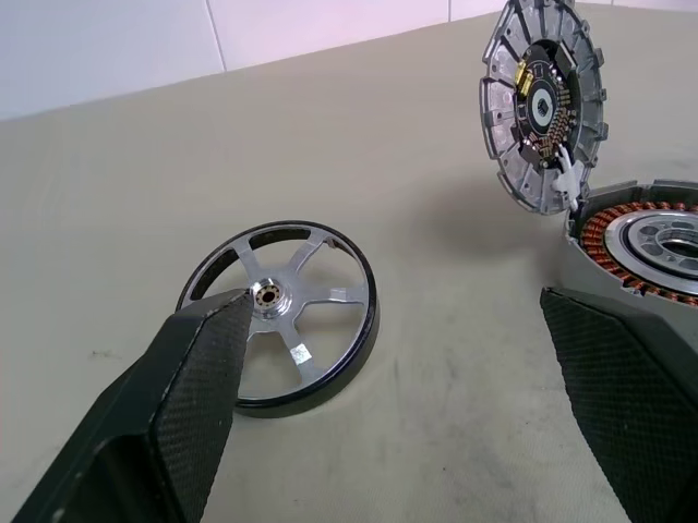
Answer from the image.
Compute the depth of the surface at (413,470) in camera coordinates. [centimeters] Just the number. 14.3
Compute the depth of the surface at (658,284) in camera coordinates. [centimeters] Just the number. 16.3
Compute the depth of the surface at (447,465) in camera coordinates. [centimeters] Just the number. 14.3
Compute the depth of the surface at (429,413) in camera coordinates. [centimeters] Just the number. 15.9
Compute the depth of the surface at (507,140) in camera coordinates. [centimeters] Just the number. 17.9
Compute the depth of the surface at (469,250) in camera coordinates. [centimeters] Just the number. 22.9
